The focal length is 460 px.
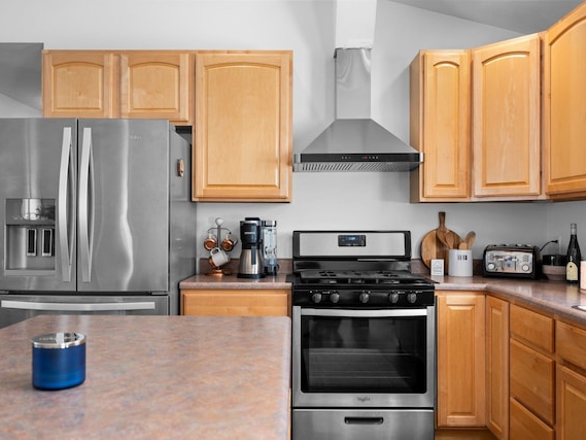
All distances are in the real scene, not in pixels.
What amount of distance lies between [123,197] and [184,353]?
161cm

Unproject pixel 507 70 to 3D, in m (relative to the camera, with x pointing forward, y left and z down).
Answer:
(2.66, -1.24, -0.87)

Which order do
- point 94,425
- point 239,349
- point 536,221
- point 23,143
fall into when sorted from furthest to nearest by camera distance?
point 536,221, point 23,143, point 239,349, point 94,425

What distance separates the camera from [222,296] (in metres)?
2.60

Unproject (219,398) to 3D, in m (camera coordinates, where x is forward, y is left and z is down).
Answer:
(0.80, 0.13, 0.31)

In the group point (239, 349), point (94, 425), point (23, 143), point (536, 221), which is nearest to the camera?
point (94, 425)

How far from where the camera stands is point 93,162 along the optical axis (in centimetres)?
247

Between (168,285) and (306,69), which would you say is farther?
(306,69)

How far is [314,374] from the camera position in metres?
2.55

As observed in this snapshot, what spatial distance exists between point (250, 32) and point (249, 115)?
757 millimetres

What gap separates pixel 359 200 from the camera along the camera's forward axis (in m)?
3.20

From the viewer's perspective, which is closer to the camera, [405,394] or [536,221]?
[405,394]

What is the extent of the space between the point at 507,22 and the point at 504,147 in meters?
0.98

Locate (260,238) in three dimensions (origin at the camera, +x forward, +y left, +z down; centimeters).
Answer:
(293, 21, 12)

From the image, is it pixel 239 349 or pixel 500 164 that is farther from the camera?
pixel 500 164

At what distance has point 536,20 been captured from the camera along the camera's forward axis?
115 inches

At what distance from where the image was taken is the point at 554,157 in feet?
8.06

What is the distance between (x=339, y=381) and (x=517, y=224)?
5.48 feet

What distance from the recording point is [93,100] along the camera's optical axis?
284cm

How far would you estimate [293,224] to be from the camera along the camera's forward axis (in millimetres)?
3203

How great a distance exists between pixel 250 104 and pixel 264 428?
2.39 meters

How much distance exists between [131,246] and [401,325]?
1.55 metres

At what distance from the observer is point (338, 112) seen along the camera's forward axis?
3.05 metres
